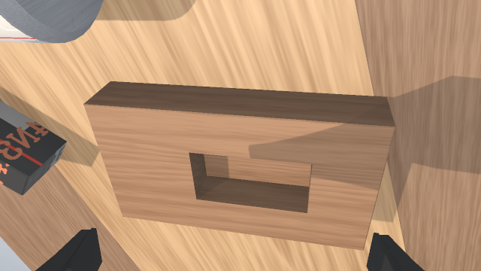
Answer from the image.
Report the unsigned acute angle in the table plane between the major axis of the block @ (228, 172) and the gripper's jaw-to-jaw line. 4°
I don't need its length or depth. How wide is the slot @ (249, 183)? 0.032 m
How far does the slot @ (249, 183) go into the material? 0.020 m
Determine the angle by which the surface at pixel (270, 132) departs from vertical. 90°
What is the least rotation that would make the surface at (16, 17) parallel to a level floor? 53°
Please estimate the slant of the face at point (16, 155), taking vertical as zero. 0°
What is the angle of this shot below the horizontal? 53°
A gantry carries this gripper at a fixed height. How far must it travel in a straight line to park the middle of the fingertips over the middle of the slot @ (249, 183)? 0.020 m
